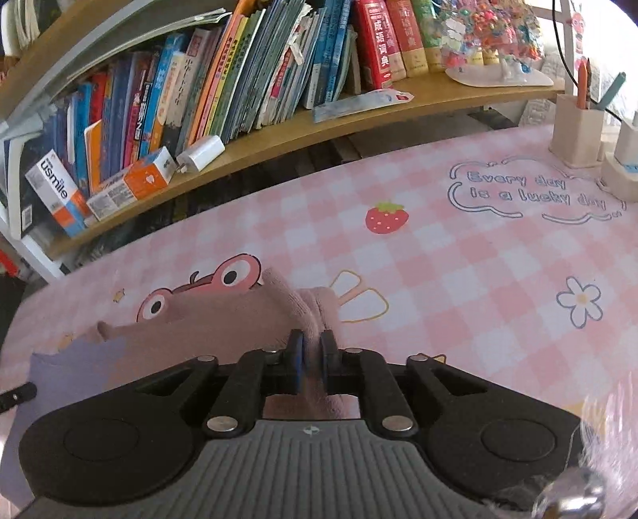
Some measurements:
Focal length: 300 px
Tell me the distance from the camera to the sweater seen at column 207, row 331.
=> roughly 180 millimetres
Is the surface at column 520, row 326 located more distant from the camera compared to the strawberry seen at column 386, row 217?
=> no
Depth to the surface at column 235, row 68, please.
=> roughly 312 millimetres
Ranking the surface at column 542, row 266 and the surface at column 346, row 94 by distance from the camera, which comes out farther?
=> the surface at column 346, row 94
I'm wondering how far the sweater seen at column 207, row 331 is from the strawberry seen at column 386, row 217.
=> roughly 171 millimetres
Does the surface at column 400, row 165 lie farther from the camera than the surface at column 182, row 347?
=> yes
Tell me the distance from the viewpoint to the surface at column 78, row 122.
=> roughly 305 millimetres
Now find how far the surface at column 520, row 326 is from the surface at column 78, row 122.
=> roughly 564 millimetres
